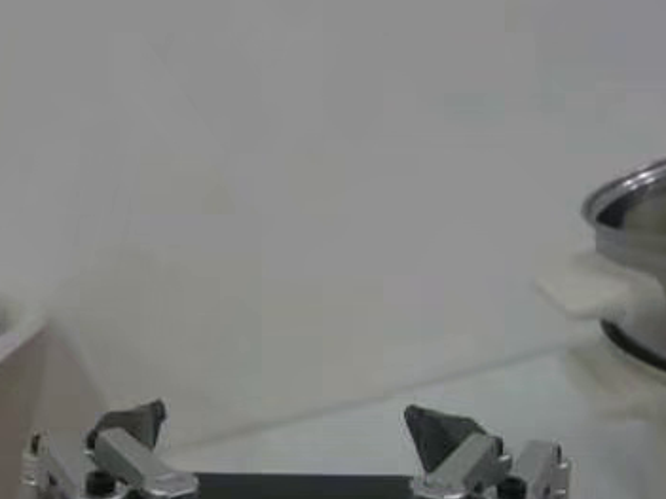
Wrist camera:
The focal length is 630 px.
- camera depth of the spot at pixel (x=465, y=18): 648 mm
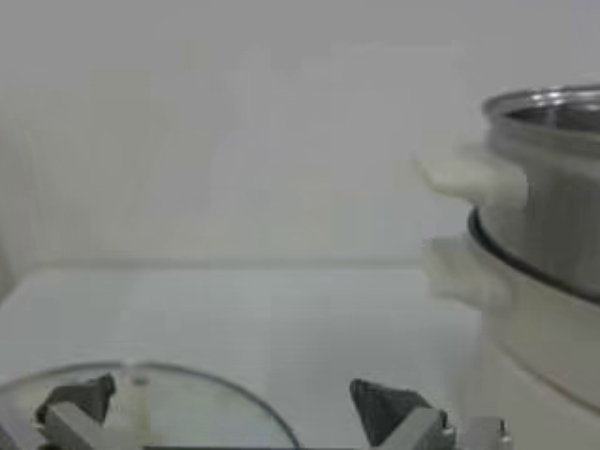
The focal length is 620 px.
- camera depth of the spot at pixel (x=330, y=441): 438 mm
